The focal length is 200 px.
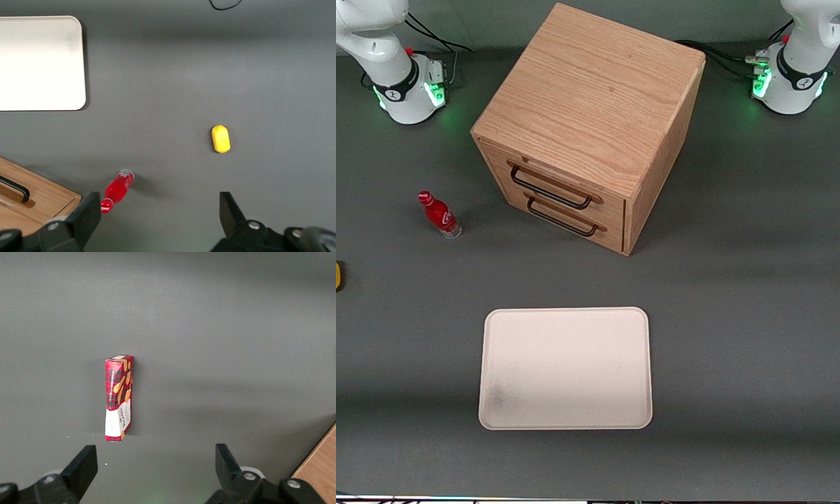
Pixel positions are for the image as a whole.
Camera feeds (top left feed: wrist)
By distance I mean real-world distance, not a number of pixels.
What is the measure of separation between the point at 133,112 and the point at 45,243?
0.530m

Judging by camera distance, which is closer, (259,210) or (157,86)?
(157,86)

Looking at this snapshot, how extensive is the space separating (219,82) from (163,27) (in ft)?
0.730

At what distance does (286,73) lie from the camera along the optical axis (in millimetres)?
581

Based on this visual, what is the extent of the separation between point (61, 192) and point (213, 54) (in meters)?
0.614

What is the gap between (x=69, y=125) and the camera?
617 mm

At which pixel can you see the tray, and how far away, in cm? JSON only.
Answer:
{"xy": [39, 62], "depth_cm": 59.2}

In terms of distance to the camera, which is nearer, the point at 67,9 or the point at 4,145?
the point at 67,9

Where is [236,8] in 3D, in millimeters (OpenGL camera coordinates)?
(186, 329, -561)

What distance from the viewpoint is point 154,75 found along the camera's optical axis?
59.0 cm

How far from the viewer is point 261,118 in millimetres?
600

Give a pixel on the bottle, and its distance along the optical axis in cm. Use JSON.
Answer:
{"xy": [118, 189], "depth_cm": 51.3}

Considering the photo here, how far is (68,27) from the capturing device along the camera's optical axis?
57.6cm

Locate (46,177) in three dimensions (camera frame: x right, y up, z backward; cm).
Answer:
(-39.6, -16.5, -64.2)

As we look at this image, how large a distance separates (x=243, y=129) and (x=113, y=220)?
506 mm

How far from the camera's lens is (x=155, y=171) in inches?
24.82

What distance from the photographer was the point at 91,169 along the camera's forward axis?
0.635 meters

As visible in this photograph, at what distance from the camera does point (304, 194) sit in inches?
24.78
